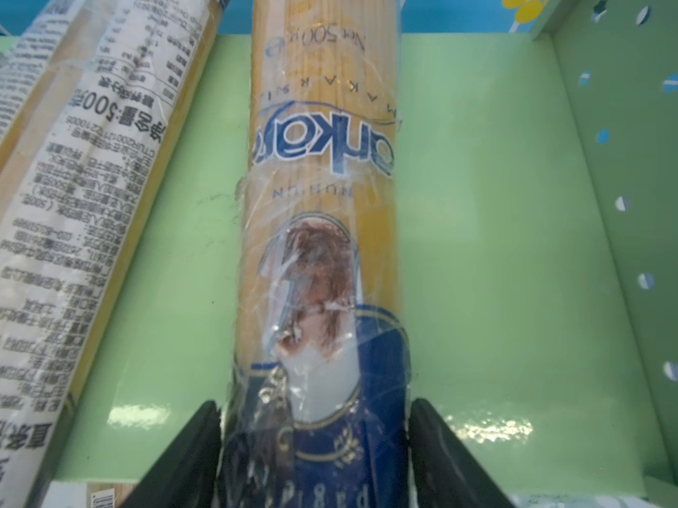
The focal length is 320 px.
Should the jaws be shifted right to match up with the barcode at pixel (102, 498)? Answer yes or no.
no
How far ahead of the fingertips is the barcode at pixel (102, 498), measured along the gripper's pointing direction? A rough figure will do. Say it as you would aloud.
eleven centimetres
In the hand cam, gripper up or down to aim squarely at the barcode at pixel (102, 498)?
down
